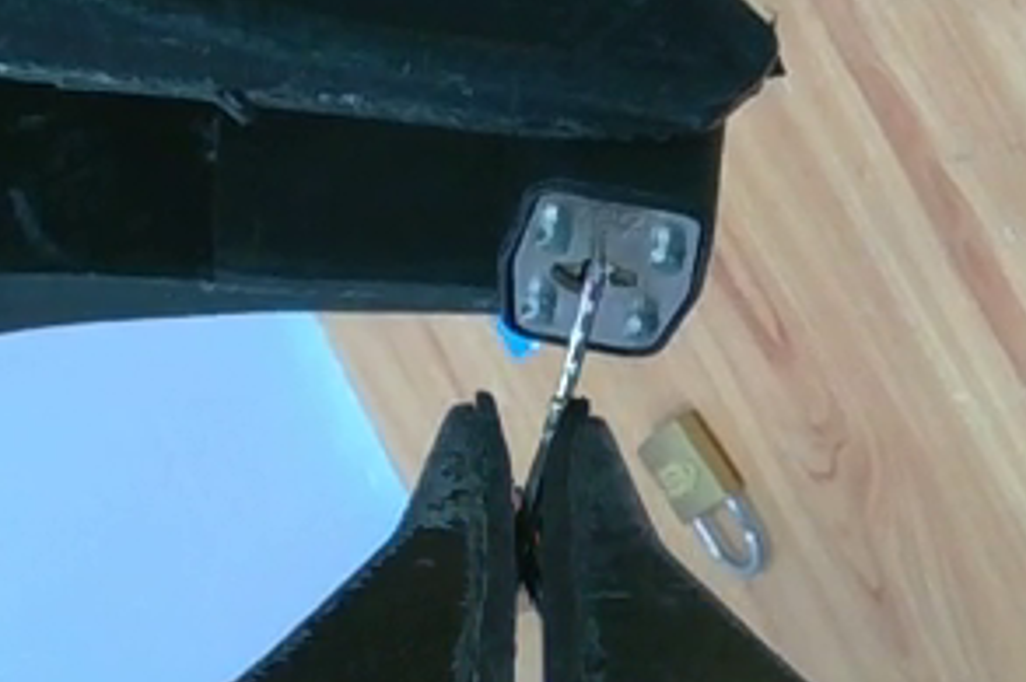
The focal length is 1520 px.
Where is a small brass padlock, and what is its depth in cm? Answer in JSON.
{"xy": [684, 456], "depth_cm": 50.9}
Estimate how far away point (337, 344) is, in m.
0.762
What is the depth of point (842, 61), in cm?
38.8
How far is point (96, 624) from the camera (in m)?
0.702
